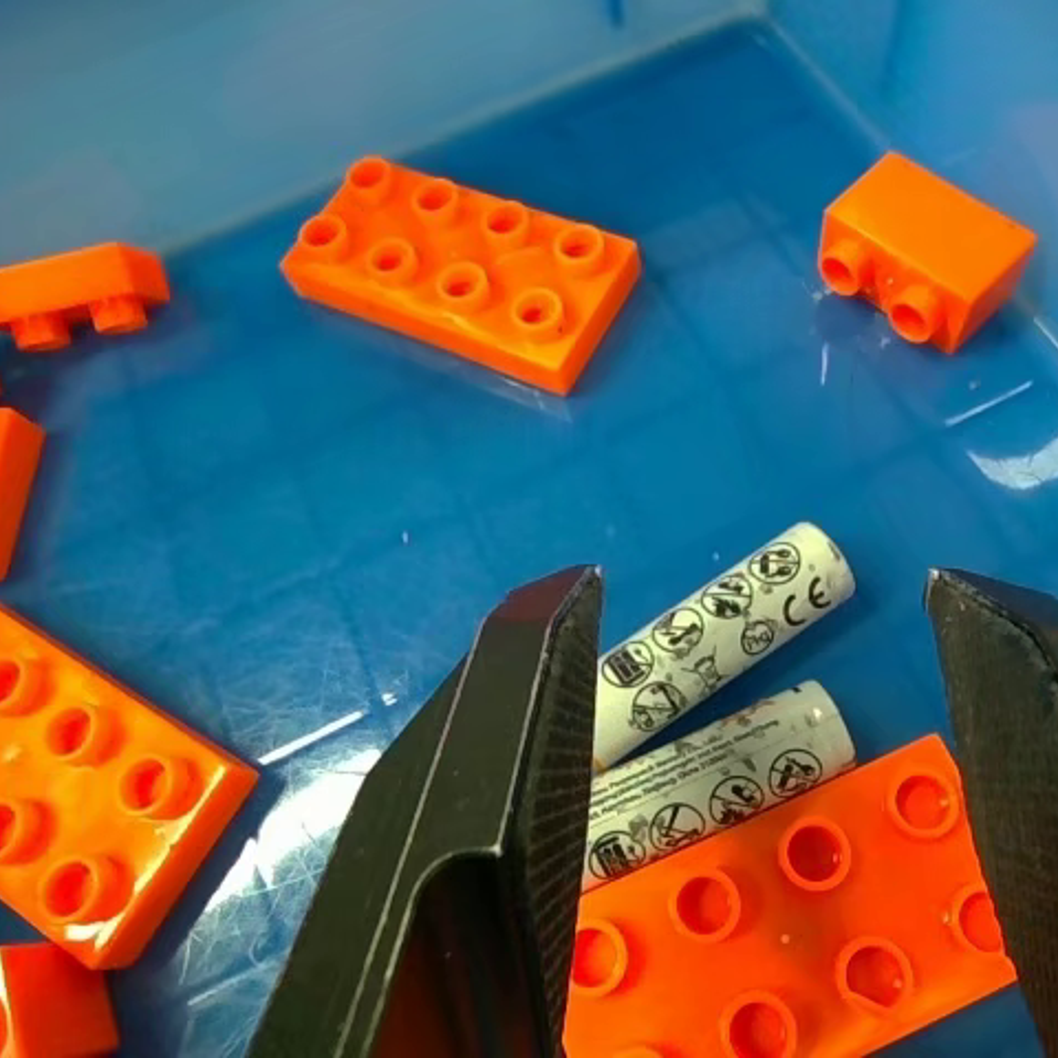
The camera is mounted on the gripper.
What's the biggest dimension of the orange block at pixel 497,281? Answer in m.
0.062 m
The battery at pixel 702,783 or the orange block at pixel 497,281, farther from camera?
the orange block
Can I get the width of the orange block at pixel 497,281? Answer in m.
0.033 m
